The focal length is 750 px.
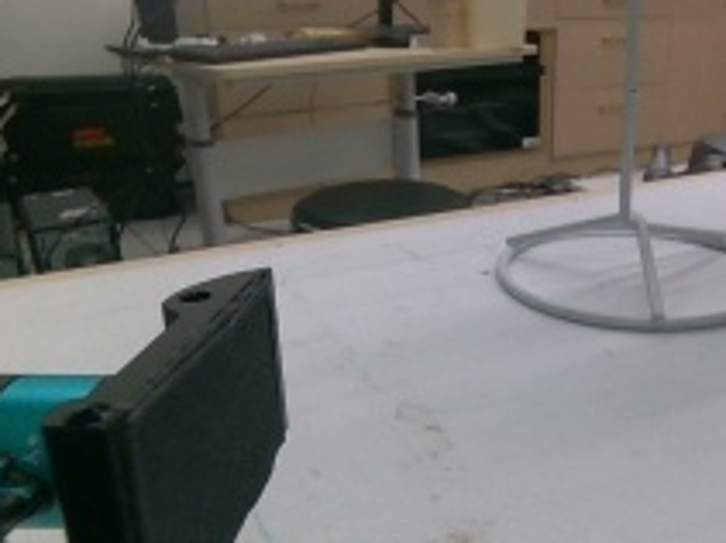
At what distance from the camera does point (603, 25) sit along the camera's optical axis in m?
2.849

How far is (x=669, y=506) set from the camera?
0.196 m

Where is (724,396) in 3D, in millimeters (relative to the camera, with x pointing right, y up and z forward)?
(126, -44, 244)

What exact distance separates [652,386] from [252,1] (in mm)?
2404

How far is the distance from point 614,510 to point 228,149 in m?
1.768

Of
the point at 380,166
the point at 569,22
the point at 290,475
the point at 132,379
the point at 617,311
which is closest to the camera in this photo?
the point at 132,379

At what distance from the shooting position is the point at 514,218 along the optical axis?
0.457 metres

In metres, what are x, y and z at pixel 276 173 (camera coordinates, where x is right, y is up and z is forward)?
(-0.208, 0.249, 1.971)

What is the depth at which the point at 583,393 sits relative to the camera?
257mm

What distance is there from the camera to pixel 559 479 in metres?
0.213

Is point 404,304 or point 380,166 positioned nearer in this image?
point 404,304

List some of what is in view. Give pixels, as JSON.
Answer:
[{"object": "rack pole", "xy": [634, 36]}]

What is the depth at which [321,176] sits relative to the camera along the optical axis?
204.3cm

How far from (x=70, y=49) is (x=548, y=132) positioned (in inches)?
69.58

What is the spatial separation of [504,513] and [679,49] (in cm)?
323.8

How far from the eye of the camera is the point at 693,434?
0.226m

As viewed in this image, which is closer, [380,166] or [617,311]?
[617,311]

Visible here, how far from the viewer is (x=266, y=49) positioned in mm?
1517
